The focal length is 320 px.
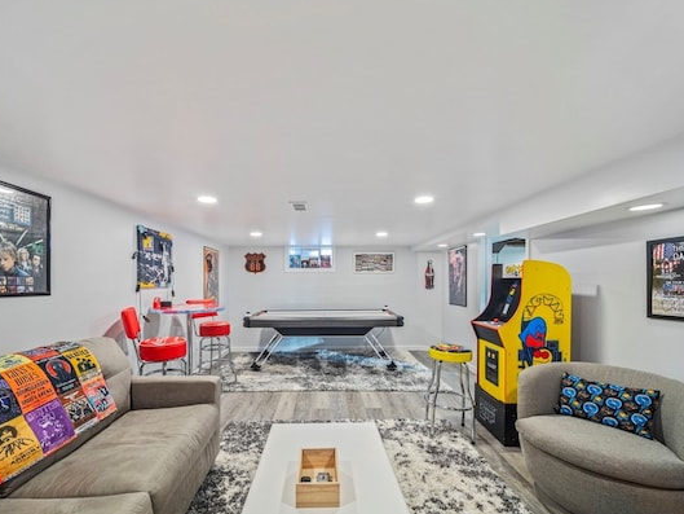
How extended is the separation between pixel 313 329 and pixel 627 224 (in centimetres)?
397

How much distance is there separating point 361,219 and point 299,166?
187cm

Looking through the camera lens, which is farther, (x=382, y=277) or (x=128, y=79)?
(x=382, y=277)

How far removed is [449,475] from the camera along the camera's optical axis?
2.22m

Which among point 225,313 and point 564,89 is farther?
point 225,313

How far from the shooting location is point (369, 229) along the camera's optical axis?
4582 mm

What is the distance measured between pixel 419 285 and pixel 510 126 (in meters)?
5.30

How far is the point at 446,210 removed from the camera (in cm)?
329

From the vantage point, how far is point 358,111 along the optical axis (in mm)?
1366

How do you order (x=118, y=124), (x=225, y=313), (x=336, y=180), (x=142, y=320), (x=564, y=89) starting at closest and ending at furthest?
(x=564, y=89) → (x=118, y=124) → (x=336, y=180) → (x=142, y=320) → (x=225, y=313)

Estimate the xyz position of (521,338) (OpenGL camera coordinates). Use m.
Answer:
(1.50, -0.68, -2.71)

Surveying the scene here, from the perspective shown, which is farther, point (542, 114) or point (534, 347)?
point (534, 347)

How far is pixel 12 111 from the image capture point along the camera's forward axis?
1337 millimetres

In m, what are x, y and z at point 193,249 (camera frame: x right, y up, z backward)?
(-2.32, 0.12, -4.88)

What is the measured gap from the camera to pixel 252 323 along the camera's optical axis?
4.94 m

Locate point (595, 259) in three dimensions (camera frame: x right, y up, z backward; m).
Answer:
(2.18, -0.02, -2.83)

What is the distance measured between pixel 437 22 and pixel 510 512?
2469 millimetres

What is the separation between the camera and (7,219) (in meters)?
1.94

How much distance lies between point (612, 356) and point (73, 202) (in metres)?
4.53

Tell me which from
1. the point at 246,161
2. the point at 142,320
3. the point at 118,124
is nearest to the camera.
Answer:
the point at 118,124

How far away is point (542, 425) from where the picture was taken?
6.74ft

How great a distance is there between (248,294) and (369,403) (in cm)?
374

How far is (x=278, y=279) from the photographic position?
6.50 meters
